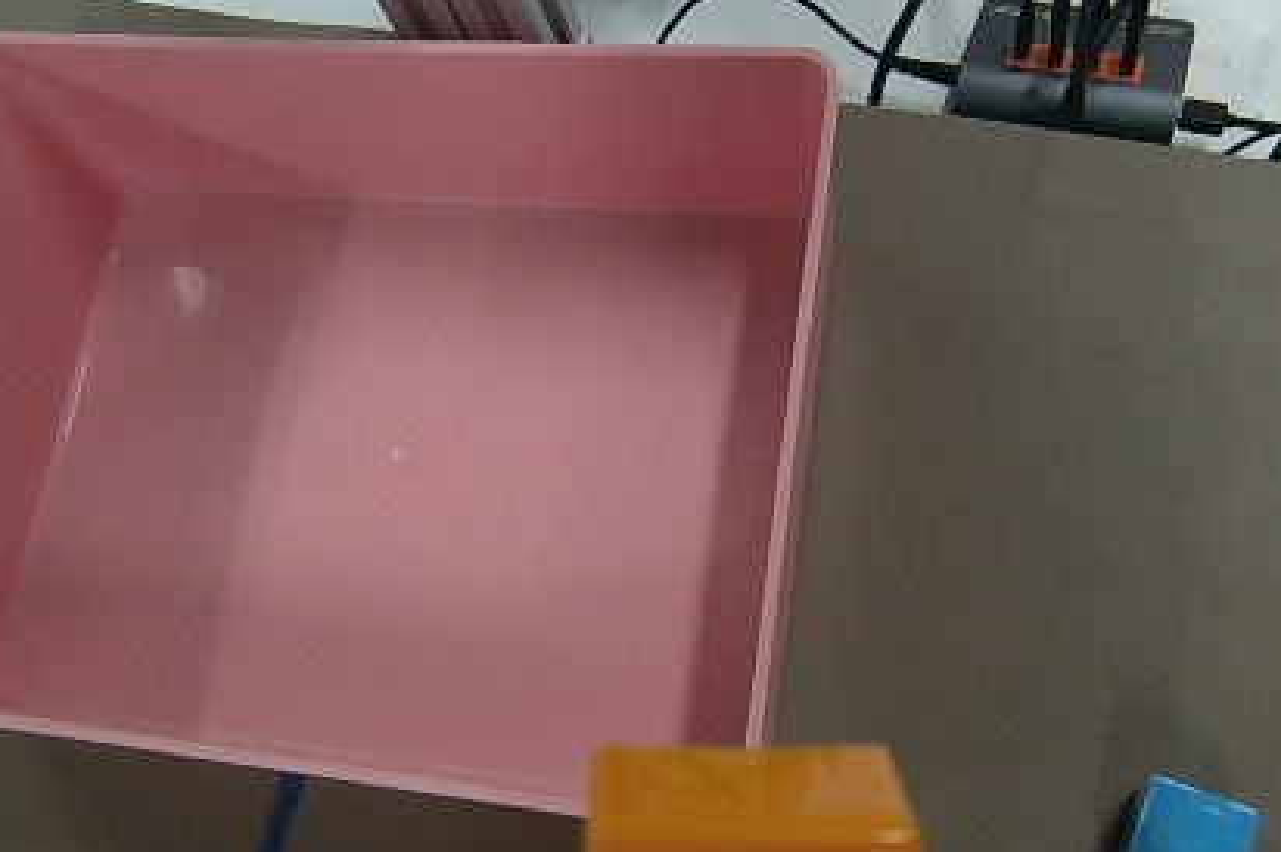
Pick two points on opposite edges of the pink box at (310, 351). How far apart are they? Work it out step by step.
Actual size ≈ 25.7 cm
Edge pixels: (262, 763), (346, 46)
Size in the image = √((346 - 262)² + (763 - 46)²) = 722 px
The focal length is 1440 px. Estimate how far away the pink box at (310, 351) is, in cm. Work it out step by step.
Depth = focal length × actual size / size in the image = 1440 × 25.7 / 722 = 51.3 cm
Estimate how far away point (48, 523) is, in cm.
57.0
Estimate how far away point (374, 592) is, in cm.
53.2
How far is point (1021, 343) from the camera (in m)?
0.51
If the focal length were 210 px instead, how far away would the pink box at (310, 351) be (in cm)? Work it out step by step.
Depth = focal length × actual size / size in the image = 210 × 25.7 / 722 = 7.5 cm
